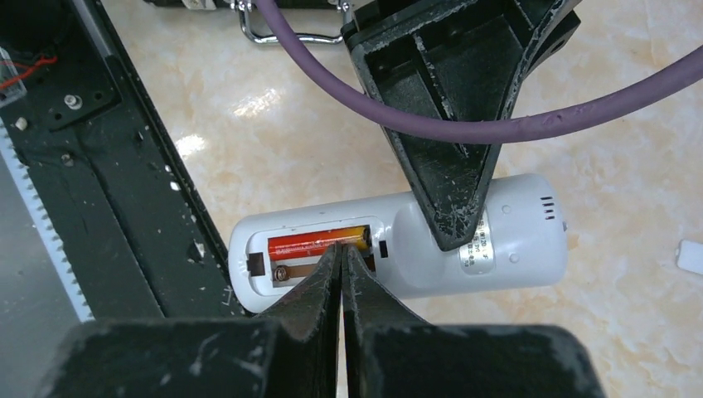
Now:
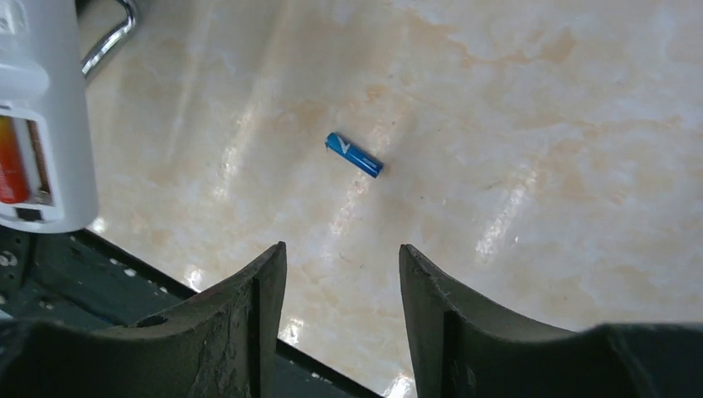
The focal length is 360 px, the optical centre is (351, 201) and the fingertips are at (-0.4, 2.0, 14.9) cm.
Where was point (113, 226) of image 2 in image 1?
[193, 144]
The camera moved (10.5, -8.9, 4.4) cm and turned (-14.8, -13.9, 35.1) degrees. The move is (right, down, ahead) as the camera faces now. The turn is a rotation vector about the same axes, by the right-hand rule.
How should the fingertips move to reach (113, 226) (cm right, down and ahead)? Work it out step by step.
Match in image 1: (193, 144)
Lens distortion: small
Without the rotation = (193, 144) rotated by (14.8, 13.9, -35.1) degrees = (250, 132)
Parallax in x = 250 - 113 = 137 px
Pixels from centre = 250 - 351 = -101 px
Depth = (focal length * move right - pixels from centre * move ahead) / parallax = (360 * 10.5 - (-101) * 4.4) / 137 = (3780 - (-444.4)) / 137 = 4224.4 / 137 = 30.8 cm
Right of the camera ~ -20.7 cm
Down from the camera ~ 2.2 cm
From the fingertips = (right, down, depth) - fingertips = (-20.7, 2.2, 30.8) - (-0.4, 2.0, 14.9) = (-20.3, 0.2, 15.9) cm
Between the fingers? no
